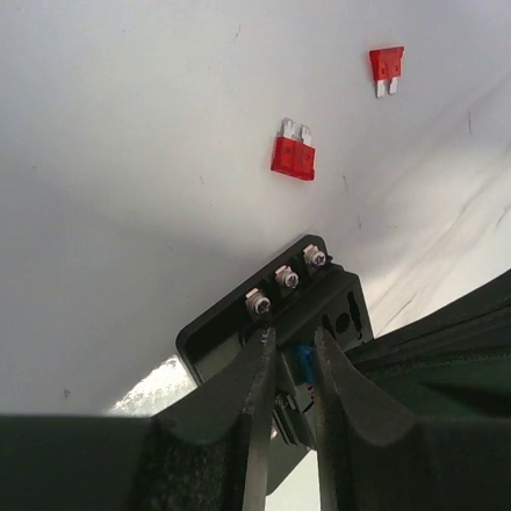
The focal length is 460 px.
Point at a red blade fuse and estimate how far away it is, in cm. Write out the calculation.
Location: (384, 58)
Opposite edges: (386, 49), (393, 93)
Size in pixels = √((393 − 386)² + (93 − 49)²) = 45 px
Real size ≈ 1.8 cm
Depth = focal length × real size / size in pixels = 460 × 1.8 / 45 = 18.4 cm
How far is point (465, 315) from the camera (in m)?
0.135
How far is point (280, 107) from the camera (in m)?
0.159
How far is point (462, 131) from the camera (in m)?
0.252
